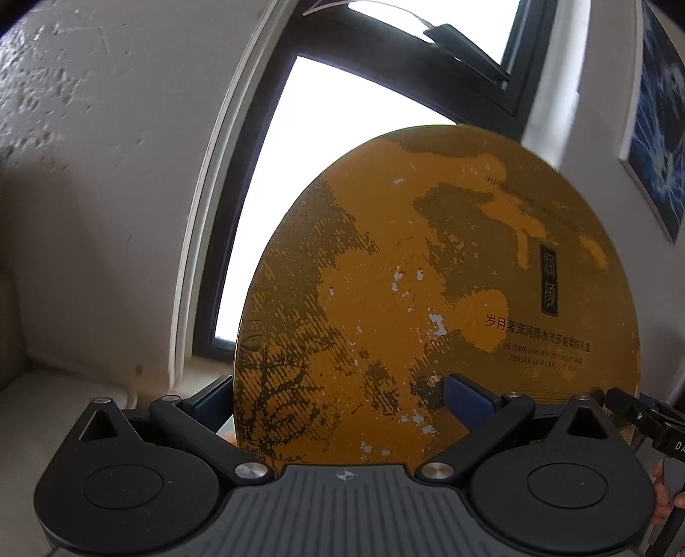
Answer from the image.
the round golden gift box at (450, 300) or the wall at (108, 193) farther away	the wall
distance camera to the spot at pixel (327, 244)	117 millimetres
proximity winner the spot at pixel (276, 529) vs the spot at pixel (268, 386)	the spot at pixel (276, 529)
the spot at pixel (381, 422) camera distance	121 millimetres
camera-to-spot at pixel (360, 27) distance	392 millimetres
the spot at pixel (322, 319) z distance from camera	116 millimetres
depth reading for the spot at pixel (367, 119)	484 millimetres
